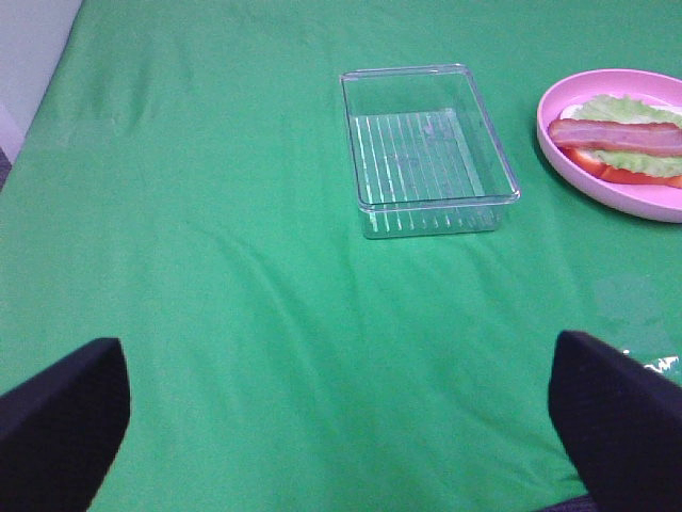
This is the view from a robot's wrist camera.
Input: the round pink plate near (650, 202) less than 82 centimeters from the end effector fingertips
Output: Yes.
